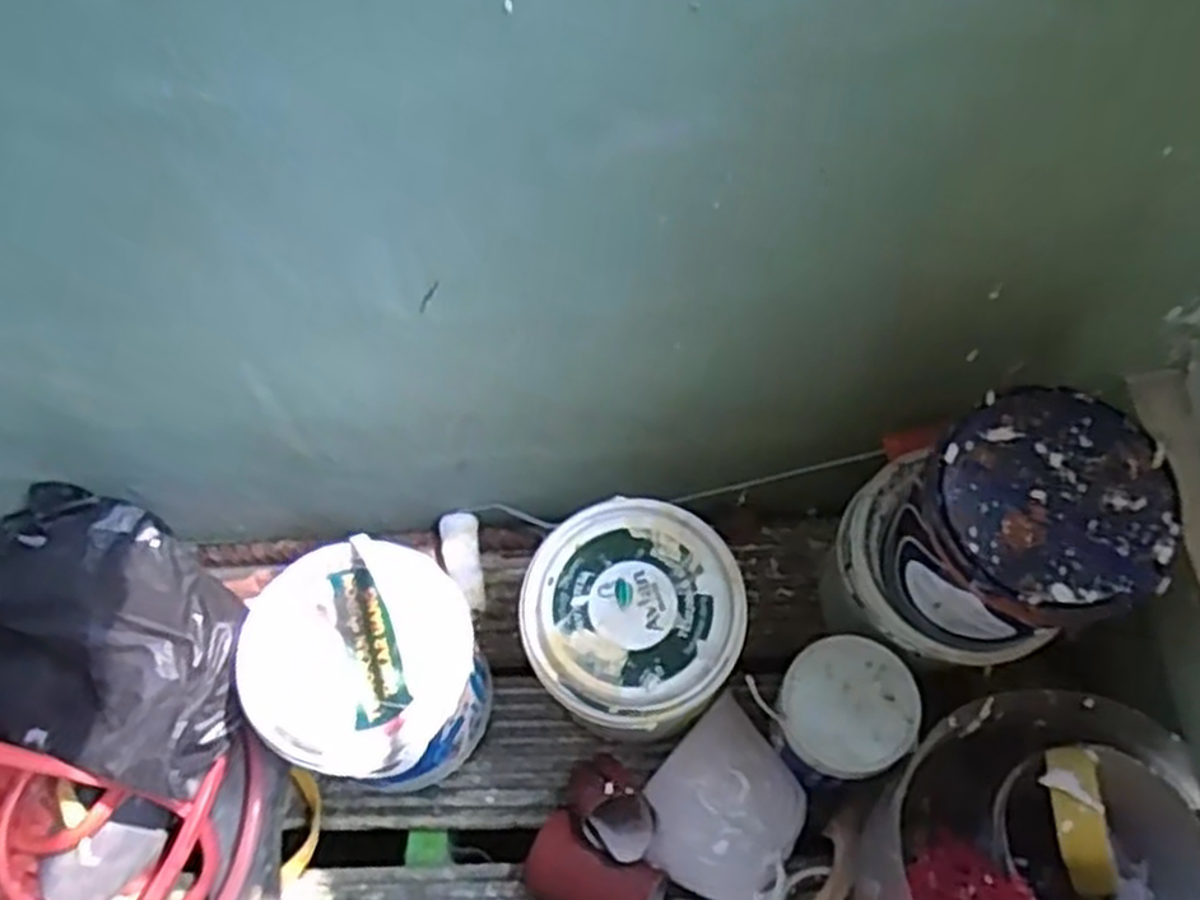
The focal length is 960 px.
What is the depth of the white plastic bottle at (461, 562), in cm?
98.2
